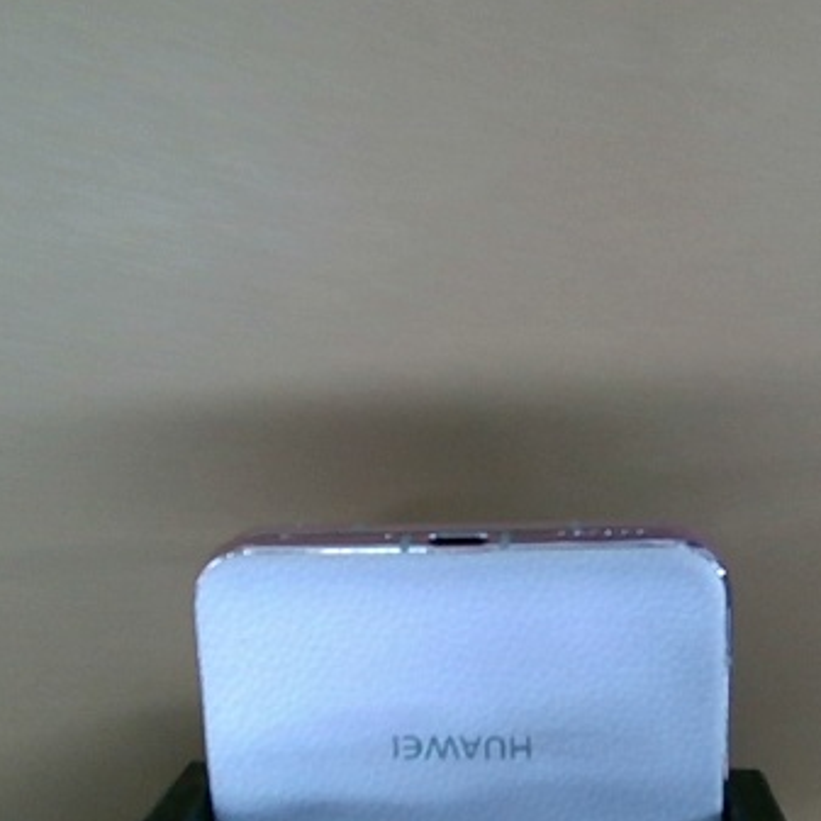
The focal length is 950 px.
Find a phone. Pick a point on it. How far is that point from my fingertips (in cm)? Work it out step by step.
Where the fingertips would meet: at (474, 801), depth ≈ 16.4 cm
Phone: at (468, 724), depth ≈ 12.6 cm
Ahead = object depth - fingertip depth = 12.6 - 16.4 = -3.8 cm
Right of the fingertips ≈ 0.2 cm
Down from the fingertips ≈ -2.5 cm
Distance = √(ahead² + right² + down²) = √((-3.8)² + 0.2² + (-2.5)²) = 4.6 cm
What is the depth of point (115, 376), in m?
0.192
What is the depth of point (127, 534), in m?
0.197
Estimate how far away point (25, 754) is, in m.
0.198
